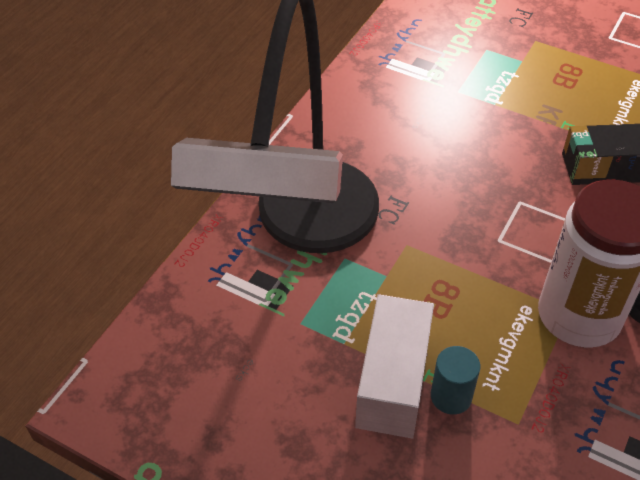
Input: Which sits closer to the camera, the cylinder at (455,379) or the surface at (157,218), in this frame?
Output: The cylinder at (455,379).
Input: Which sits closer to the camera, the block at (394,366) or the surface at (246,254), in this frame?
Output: The block at (394,366).
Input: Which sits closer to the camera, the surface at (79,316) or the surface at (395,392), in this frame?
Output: The surface at (395,392).
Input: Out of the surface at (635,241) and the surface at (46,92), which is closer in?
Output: The surface at (635,241).
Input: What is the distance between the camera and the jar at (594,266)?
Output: 68.8 centimeters.
